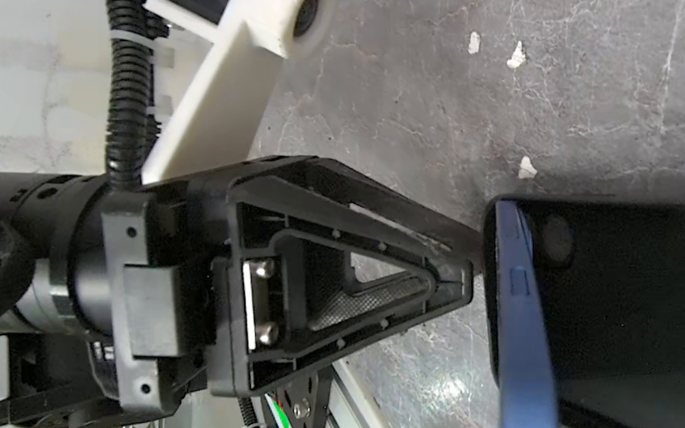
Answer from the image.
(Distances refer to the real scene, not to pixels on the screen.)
**What's the straight distance from pixel x=464, y=425 over to pixel x=107, y=222?**
Close to 0.158 m.

**Of pixel x=332, y=219 and pixel x=396, y=27, is the latter farther from the camera?**
yep

**From the camera, how far is pixel x=464, y=425?**
I'd say 0.249 m.

**Please tell me the depth of pixel x=136, y=374 as seen from the camera.**
Approximately 0.197 m.

**depth of pixel x=85, y=128**
0.688 m.

**Compute the norm of the vector from pixel x=332, y=219 to pixel x=85, y=128.**
That's roughly 0.560 m.

